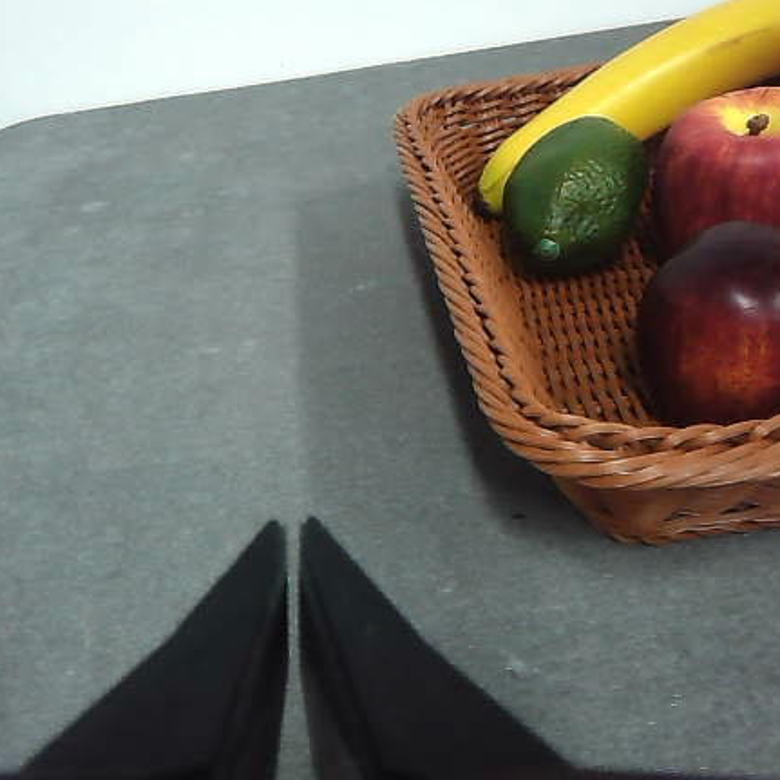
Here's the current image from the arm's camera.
[request] Would the green fruit seen at [576, 187] make it through a 3 centimeters-wide passage?
[reply] no
[request] How far are the wicker basket seen at [547, 344] and the green fruit seen at [576, 187] from each other, in cm? No need to be exact. Use a full sentence.
[reply] The 3D distance between the wicker basket seen at [547, 344] and the green fruit seen at [576, 187] comes to 7 centimeters.
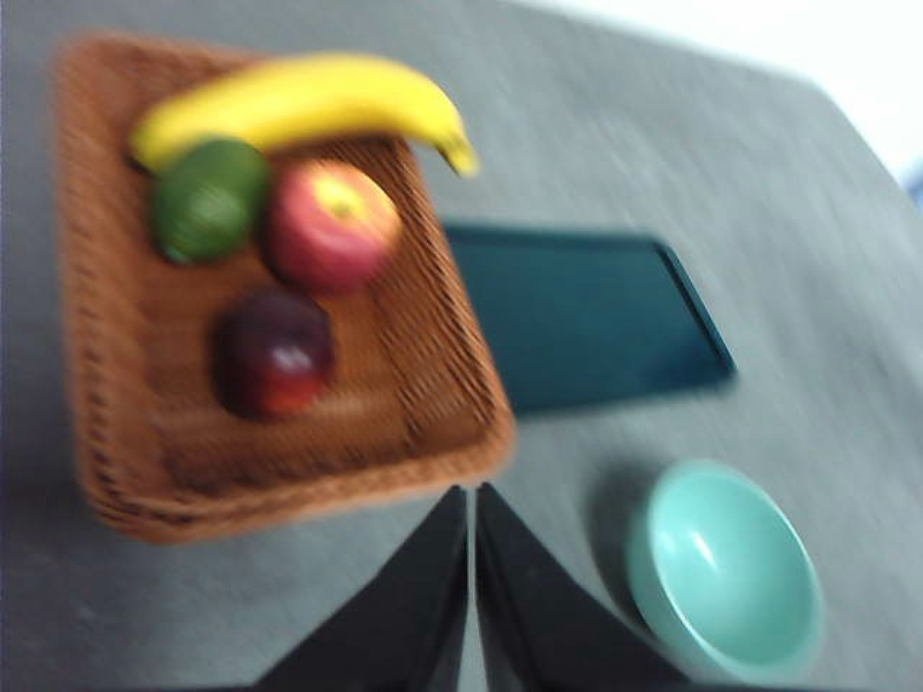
[request] How far are the wicker basket seen at [411, 418] and the long yellow banana seen at [274, 104] from each other, in cm? No need to be exact. Use a full sentence.
[reply] The 3D distance between the wicker basket seen at [411, 418] and the long yellow banana seen at [274, 104] comes to 20 centimeters.
